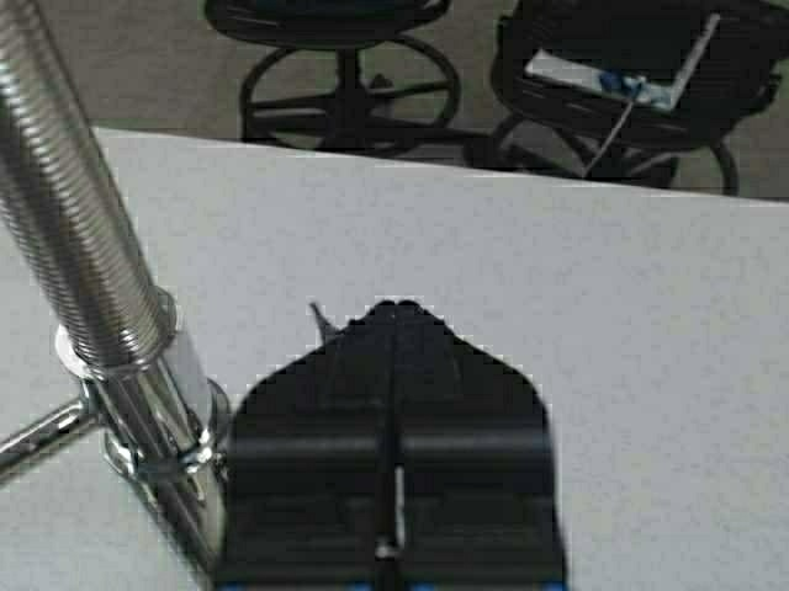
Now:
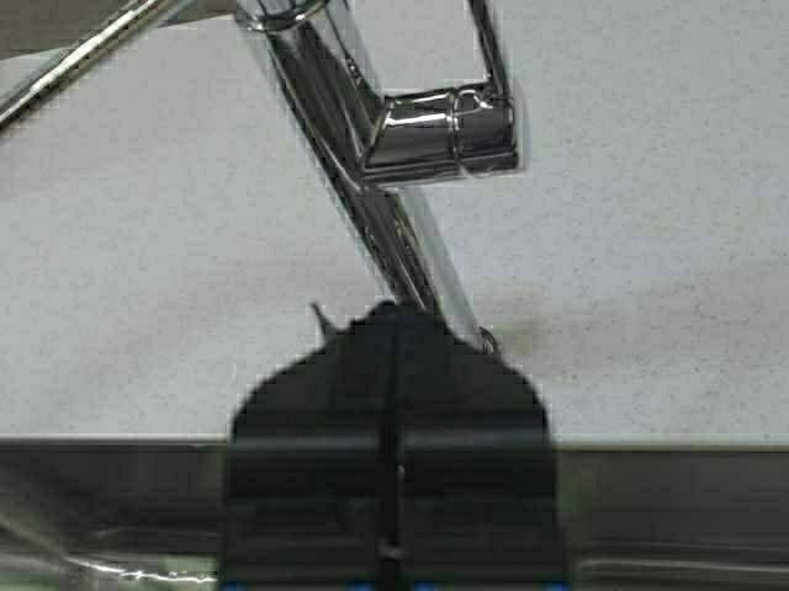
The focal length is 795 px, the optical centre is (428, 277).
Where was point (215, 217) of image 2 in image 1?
[47, 401]
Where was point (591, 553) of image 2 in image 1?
out of view
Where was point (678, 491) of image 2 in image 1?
out of view
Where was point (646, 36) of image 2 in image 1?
[546, 296]
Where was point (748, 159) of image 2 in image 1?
[623, 476]
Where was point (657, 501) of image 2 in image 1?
out of view
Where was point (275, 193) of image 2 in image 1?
hidden
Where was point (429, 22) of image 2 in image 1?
[330, 212]
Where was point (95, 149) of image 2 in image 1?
out of view
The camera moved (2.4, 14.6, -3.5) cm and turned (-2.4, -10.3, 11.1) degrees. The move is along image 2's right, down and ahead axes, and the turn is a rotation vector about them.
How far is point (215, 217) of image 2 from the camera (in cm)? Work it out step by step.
In image 1: (47, 401)
Lens distortion: small
Without the rotation = (47, 401) rotated by (2.4, 10.3, -11.1) degrees = (237, 413)
Disparity in y = 413 - 217 = 196 px
Pixels from centre = 413 - 277 = 136 px
Depth = (focal length · move down - pixels from centre · move ahead) / disparity = (795 · 14.6 - 136 · (-3.5)) / 196 = (11607 - (-476)) / 196 = 12083 / 196 = 61.6 cm
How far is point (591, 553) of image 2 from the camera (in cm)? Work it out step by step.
In image 1: out of view, so can't triangulate
Depth ≈ 49.8 cm
